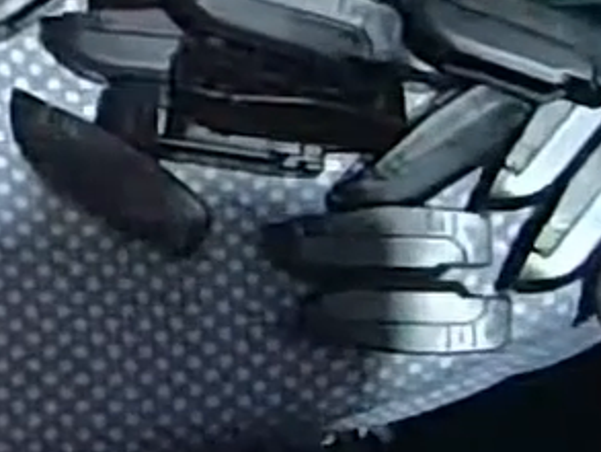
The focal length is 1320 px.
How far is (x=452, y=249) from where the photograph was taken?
12.67 inches

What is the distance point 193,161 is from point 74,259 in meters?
0.039

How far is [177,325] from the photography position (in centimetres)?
33.4

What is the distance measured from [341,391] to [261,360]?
0.022 m

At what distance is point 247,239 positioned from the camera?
1.104ft

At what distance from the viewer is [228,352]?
0.333 meters

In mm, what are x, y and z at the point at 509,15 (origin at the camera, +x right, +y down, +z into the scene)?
(49, -49, 311)

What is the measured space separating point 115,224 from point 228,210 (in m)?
0.028

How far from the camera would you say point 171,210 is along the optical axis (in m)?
0.335

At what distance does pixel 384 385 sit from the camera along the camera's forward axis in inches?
13.21

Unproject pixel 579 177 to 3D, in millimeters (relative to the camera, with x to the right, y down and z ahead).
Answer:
(69, -12, 323)

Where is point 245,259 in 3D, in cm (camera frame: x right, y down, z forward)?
(-1.4, 0.9, 33.6)

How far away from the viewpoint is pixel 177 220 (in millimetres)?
335

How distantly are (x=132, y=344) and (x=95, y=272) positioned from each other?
2.0 cm

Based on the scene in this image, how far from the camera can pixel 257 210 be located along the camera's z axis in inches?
13.28

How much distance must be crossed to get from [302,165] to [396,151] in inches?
0.94

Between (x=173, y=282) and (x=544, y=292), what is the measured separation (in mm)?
94

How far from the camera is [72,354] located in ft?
1.095
